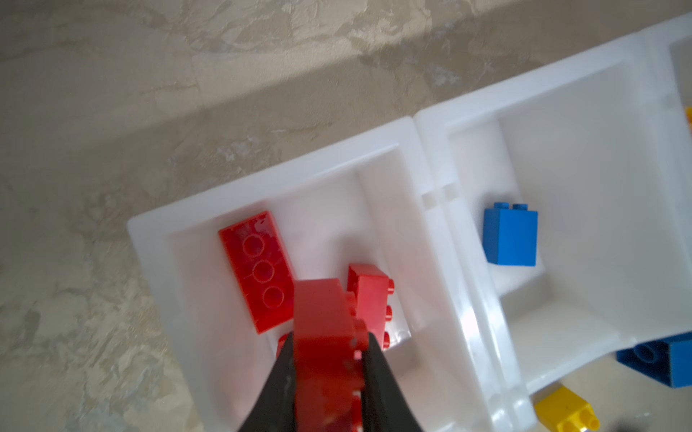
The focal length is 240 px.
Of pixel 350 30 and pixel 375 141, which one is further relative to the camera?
pixel 350 30

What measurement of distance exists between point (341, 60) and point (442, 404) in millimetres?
223

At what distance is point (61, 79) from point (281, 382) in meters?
0.219

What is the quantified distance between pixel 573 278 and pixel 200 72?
0.958 feet

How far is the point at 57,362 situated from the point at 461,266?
25.1cm

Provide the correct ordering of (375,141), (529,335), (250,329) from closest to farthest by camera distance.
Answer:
(375,141)
(250,329)
(529,335)

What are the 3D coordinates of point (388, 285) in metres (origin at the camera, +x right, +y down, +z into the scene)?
(0.033, 0.044, 0.149)

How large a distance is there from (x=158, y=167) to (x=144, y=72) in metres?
0.059

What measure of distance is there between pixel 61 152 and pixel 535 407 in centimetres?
38.8

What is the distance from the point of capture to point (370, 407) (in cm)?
7.1

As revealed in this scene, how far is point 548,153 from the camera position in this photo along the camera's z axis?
0.158 m

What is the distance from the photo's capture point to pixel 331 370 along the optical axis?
0.073 metres

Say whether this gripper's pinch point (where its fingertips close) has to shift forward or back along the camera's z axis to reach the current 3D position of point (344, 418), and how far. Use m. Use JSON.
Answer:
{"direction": "back", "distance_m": 0.022}

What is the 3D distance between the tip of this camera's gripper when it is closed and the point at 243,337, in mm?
63

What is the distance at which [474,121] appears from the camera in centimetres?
11.0

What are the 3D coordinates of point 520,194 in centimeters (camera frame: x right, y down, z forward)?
(14.5, -1.1, 18.9)

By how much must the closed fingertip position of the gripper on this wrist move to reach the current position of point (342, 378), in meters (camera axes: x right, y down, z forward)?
(0.003, -0.003, -0.021)

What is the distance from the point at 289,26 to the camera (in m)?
0.171

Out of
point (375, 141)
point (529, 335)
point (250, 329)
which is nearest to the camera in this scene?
point (375, 141)

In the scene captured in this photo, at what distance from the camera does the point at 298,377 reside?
0.073 meters

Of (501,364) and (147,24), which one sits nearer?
(501,364)

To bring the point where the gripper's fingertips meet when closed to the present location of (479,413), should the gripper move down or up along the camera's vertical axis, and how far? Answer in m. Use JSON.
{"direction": "down", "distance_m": 0.040}

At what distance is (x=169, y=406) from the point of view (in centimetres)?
16.5

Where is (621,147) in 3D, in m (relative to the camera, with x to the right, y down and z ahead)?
(0.148, -0.030, 0.124)

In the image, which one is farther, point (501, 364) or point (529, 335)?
point (529, 335)

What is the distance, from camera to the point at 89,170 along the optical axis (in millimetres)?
158

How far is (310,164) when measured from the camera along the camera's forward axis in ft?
0.319
